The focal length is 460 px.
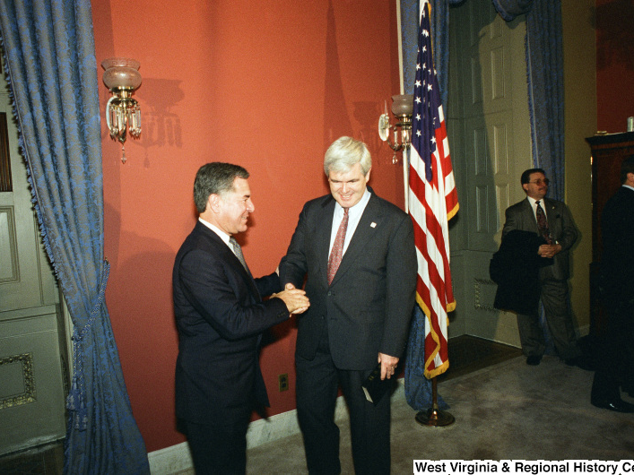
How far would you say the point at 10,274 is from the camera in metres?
2.99

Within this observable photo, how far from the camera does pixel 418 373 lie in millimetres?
3622

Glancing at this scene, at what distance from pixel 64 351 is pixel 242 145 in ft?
6.15

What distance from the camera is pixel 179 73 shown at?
110 inches

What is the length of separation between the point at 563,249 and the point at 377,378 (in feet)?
9.82

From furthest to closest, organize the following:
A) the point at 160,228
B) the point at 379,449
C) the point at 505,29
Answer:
the point at 505,29
the point at 160,228
the point at 379,449

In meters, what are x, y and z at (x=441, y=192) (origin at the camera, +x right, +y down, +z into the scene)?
(0.86, -0.31, 3.22)

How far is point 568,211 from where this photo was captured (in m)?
4.49

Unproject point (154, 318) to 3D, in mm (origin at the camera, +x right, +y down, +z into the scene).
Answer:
(-984, 492, 2785)

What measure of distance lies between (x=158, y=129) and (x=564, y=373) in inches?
155

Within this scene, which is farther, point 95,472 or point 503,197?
point 503,197

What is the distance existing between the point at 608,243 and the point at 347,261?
2.28 meters

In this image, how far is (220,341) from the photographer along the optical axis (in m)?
1.90

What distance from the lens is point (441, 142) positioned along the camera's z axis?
10.6 feet

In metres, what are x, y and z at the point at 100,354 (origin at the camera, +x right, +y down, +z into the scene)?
(-1.17, 0.63, 2.48)

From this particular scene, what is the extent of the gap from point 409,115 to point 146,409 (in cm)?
267

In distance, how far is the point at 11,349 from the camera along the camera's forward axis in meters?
3.03

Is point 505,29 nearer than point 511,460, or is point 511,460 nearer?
point 511,460

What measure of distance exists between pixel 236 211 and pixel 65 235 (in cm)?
105

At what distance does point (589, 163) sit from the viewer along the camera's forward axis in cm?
522

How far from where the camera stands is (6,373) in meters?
3.02

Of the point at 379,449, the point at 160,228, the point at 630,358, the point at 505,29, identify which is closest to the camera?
the point at 379,449

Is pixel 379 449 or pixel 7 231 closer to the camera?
pixel 379 449
